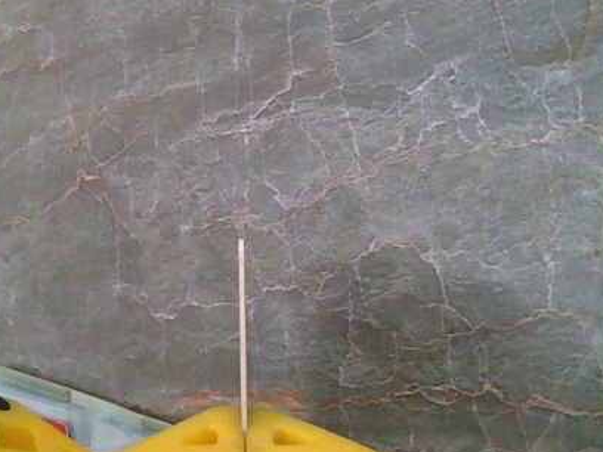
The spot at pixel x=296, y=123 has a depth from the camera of 17 centimeters.
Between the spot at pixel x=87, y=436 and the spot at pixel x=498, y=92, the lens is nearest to the spot at pixel x=498, y=92.
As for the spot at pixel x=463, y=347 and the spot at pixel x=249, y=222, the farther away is the spot at pixel x=249, y=222.
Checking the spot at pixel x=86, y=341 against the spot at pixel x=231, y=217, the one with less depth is the spot at pixel x=231, y=217.
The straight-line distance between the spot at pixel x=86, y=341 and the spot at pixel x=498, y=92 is 17 centimeters.
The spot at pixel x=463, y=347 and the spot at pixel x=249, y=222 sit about 7 centimeters from each other.
